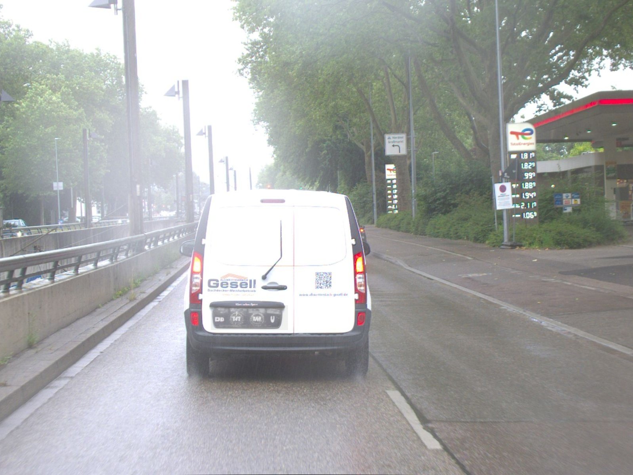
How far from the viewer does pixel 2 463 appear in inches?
338

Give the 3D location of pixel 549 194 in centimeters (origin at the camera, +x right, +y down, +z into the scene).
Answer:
(827, -150, 4833)

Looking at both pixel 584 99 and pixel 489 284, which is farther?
pixel 584 99

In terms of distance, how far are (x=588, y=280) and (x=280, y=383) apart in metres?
16.9

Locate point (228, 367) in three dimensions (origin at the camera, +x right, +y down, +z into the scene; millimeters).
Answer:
(-805, 1183, 12437)

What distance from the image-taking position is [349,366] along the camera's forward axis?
40.7 feet

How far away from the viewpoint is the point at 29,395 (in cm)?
1088

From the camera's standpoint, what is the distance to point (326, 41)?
6302 centimetres

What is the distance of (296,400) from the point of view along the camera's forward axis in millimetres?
11698

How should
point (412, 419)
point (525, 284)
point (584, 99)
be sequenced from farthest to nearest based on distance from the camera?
point (584, 99) > point (525, 284) > point (412, 419)

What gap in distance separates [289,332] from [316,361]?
35 centimetres

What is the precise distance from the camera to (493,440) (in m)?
9.76

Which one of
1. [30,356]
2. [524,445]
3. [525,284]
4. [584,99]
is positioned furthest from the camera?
[584,99]

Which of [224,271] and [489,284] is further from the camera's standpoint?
[489,284]

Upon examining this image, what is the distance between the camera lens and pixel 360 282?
474 inches

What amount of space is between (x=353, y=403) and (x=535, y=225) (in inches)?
1410

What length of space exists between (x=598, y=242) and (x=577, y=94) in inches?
391

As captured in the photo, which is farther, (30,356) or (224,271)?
(30,356)

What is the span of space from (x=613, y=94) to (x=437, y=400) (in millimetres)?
45320

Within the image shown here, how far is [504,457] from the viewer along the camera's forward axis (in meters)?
9.06

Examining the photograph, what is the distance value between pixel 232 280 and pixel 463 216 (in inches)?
1923

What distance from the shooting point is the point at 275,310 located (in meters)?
11.9

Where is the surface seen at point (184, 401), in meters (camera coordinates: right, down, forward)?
(-1.13, 1.39, 11.60)
